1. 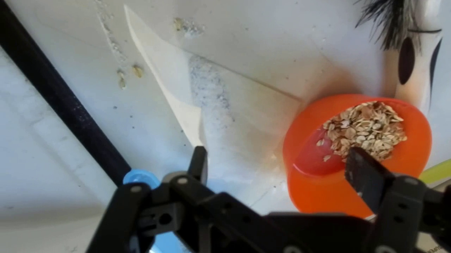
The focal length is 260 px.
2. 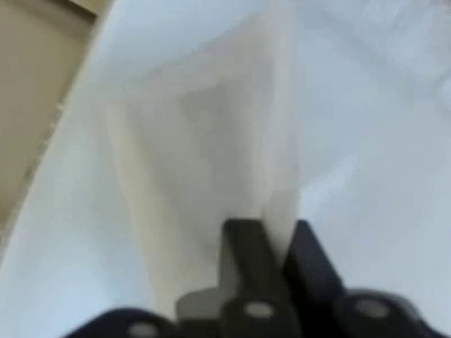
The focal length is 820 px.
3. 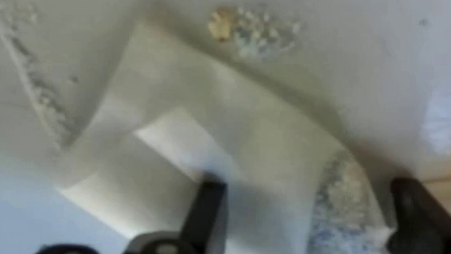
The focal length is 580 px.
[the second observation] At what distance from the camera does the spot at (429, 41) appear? 9.1 inches
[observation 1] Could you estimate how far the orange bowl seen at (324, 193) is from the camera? 9.5 inches
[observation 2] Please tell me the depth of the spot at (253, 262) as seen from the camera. 5.9 inches
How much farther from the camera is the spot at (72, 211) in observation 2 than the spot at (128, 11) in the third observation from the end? 3.0 inches
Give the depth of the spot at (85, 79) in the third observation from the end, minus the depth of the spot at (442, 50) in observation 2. -1.5 inches
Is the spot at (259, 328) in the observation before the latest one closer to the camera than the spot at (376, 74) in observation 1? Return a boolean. True
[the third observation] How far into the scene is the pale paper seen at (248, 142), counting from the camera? 6.2 inches
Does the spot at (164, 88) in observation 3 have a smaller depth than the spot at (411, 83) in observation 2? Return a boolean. True
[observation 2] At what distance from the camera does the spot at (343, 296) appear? 5.3 inches
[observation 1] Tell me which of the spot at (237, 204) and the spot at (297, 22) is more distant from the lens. The spot at (297, 22)
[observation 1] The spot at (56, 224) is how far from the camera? 9.4 inches
